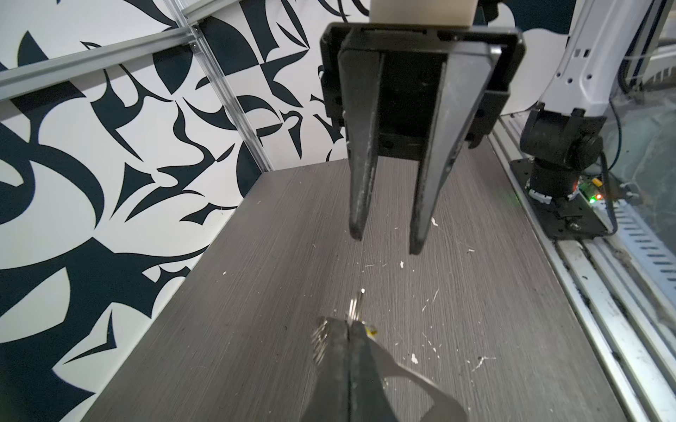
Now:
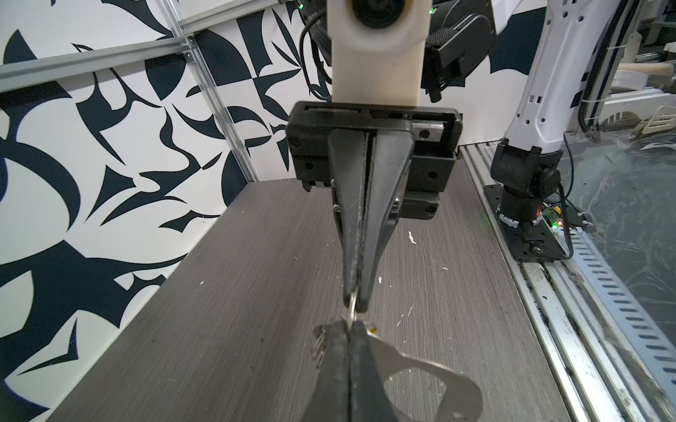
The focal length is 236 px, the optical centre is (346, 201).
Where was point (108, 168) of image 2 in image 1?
[127, 165]
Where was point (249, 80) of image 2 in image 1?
[256, 66]
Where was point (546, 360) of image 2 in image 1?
[590, 344]
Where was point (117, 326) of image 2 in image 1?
[149, 316]
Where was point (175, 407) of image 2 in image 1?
[207, 392]
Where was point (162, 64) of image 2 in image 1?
[169, 57]
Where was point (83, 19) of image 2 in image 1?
[89, 16]
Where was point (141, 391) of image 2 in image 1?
[175, 377]
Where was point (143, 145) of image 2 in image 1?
[158, 140]
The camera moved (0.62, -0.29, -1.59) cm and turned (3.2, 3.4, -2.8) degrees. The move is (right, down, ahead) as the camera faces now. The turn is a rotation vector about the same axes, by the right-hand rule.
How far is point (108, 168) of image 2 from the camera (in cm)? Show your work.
Same point in image 1: (127, 165)
Lens distortion: small
Corrected for the turn = (127, 165) rotated by (-3.2, -3.4, 2.8) degrees = (103, 165)
Shift in x = 103 - 108 = -5 px, too small to triangulate
Depth ≈ 49.2 cm
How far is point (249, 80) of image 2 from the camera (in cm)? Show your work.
Same point in image 1: (256, 66)
Lens distortion: small, but non-square pixels can throw off triangulation
Depth ≈ 71.4 cm
